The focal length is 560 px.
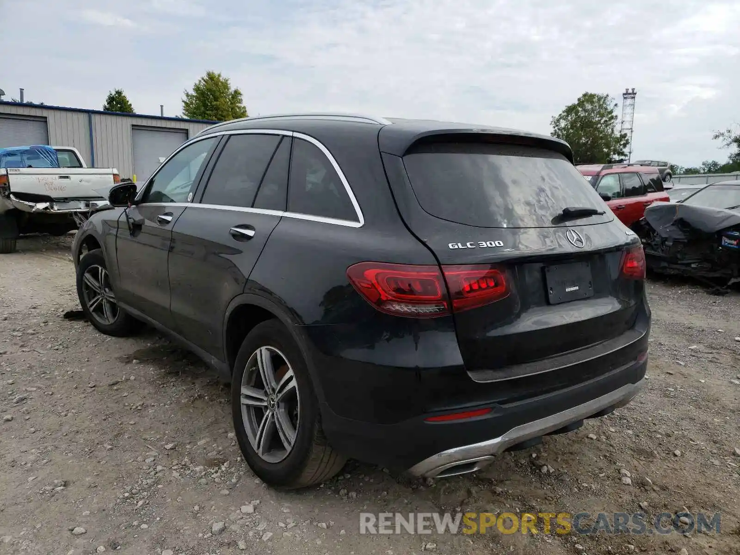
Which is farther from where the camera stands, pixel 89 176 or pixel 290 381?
pixel 89 176

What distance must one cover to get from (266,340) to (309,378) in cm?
35

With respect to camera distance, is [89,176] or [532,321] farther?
[89,176]

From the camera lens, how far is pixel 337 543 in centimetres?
241

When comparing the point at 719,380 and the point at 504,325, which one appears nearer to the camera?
the point at 504,325

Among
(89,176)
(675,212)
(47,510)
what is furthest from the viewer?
(89,176)

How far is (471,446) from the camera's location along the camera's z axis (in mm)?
2115

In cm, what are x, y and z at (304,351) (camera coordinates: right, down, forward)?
(-28, 31, 235)

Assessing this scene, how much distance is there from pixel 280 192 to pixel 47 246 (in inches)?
411

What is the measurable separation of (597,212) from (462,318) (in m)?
1.14

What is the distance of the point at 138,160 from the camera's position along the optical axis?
2312 cm

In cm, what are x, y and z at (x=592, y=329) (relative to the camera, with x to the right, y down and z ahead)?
(99, 23, 249)

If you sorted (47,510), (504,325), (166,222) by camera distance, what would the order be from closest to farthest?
1. (504,325)
2. (47,510)
3. (166,222)

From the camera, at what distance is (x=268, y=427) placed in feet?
8.92

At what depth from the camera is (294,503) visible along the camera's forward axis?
2660mm

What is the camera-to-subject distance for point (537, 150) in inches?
110

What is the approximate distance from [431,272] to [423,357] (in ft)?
1.04

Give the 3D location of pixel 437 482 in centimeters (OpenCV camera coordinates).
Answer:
(35, 106, 288)

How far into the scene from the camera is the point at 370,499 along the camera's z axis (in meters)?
2.73

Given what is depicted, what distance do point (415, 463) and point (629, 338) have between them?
4.17ft

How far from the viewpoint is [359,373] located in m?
2.16

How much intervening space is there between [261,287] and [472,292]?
1.02 m

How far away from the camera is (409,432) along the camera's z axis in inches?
83.4
